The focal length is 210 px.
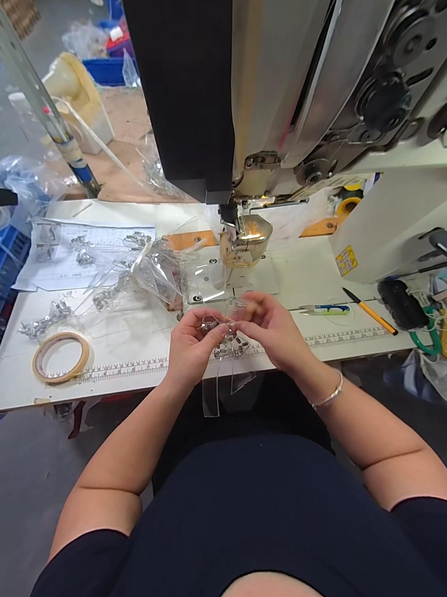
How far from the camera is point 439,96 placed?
143mm

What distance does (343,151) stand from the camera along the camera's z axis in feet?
0.57

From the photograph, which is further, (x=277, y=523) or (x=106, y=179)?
(x=106, y=179)

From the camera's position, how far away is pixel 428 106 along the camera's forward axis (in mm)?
149

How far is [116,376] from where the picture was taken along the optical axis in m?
0.39

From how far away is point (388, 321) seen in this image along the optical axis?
460 millimetres

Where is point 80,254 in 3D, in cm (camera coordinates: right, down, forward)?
(-33.8, -10.3, 50.5)

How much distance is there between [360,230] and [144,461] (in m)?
0.54

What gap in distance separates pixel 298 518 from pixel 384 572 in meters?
0.06

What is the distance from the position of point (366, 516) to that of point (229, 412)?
42.6 centimetres

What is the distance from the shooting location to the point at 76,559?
0.20 m

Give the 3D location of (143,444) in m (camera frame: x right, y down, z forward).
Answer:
(-0.111, 0.200, 0.295)

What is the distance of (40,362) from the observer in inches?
15.42

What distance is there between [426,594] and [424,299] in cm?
48.2

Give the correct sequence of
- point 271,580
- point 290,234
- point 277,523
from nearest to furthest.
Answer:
point 271,580 < point 277,523 < point 290,234

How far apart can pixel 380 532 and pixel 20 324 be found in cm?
59.3

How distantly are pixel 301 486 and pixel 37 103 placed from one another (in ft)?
2.54

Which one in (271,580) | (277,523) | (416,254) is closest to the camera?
(271,580)

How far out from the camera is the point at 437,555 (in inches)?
6.47

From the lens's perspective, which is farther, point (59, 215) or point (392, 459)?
point (59, 215)

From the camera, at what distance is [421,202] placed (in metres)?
0.30

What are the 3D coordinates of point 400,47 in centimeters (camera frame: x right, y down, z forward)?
(8.7, -12.4, 10.6)
